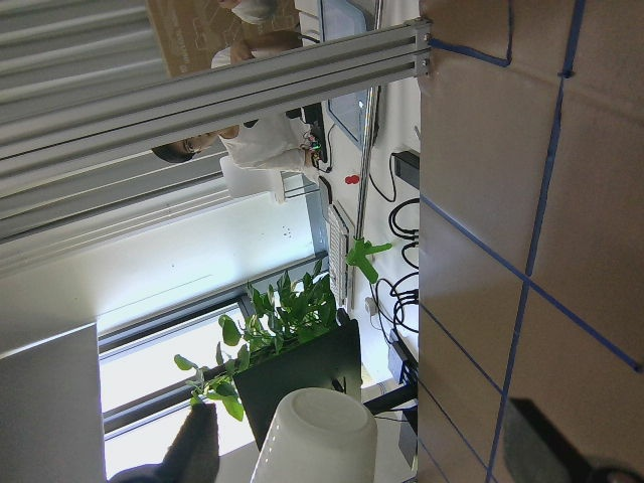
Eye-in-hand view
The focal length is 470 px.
(1) Find the depth of the spot at <557, 297>.
[A] 54 centimetres
[B] 21 centimetres
[C] 34 centimetres
Solution: A
(2) Camera distance of the spot at <339, 79>?
[A] 101 centimetres
[B] 56 centimetres
Solution: B
(3) For the spot at <601, 327> and the spot at <407, 257>, whose distance to the camera is larger?
[A] the spot at <407, 257>
[B] the spot at <601, 327>
Solution: A
(4) Find which of the spot at <371, 139> and the spot at <64, 121> lies farther from the camera.
[A] the spot at <64, 121>
[B] the spot at <371, 139>
Solution: B
(5) What's the distance from my viewpoint to the spot at <458, 58>?
[A] 35 centimetres
[B] 56 centimetres
[C] 22 centimetres
[D] 89 centimetres
Solution: B
(6) Estimate the distance that separates the spot at <458, 58> and the spot at <407, 257>.
[A] 20 centimetres
[B] 49 centimetres
[C] 31 centimetres
Solution: B
(7) Find the distance between the spot at <601, 327> and the spot at <64, 121>.
[A] 39 centimetres
[B] 89 centimetres
[C] 59 centimetres
Solution: C
